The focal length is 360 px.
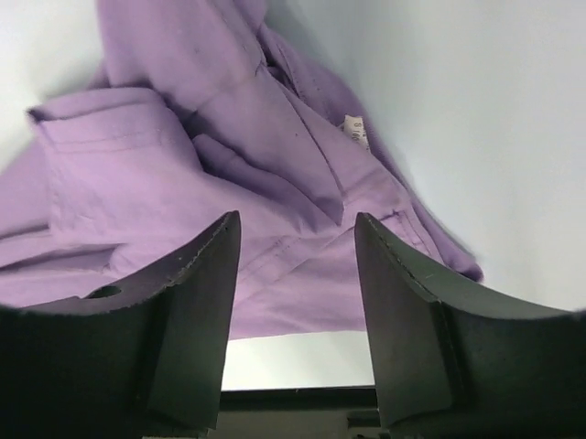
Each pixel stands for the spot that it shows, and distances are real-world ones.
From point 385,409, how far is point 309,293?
13.3 centimetres

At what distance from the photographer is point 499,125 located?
0.170 m

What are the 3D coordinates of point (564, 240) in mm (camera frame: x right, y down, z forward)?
(140, 10, 186)

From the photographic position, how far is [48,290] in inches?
10.31

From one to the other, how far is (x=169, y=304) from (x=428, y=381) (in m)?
0.056

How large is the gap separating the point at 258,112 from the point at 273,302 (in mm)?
125

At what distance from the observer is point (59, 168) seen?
0.704ft

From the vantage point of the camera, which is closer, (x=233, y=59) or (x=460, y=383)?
(x=460, y=383)

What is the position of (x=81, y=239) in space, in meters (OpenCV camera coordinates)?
(-0.137, 0.011, 0.226)

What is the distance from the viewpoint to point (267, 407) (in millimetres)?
305

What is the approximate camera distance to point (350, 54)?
6.81 inches

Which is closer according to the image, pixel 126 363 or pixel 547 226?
pixel 126 363

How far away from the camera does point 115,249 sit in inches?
9.26

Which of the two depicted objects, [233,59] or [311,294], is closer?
[233,59]

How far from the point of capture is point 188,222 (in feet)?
0.662

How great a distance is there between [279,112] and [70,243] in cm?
16.6

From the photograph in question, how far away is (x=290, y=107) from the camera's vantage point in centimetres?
18.5

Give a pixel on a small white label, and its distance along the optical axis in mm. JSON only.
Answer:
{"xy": [353, 128], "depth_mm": 187}

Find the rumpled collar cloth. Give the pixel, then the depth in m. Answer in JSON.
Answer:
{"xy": [183, 155], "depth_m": 0.192}
